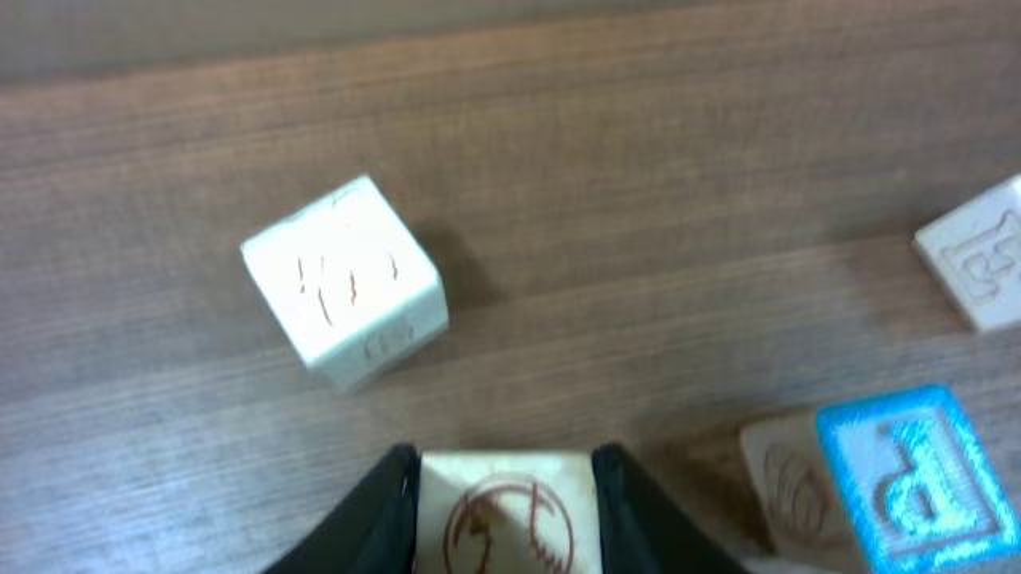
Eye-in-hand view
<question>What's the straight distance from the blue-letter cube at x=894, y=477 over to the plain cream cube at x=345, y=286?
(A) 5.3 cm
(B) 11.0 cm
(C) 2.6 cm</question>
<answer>B</answer>
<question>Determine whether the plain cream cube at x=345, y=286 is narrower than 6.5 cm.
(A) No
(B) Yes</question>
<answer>B</answer>
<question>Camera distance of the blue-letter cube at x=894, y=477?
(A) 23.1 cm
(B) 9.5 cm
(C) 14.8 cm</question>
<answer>B</answer>
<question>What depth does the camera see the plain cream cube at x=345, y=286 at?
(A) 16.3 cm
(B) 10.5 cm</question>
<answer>B</answer>
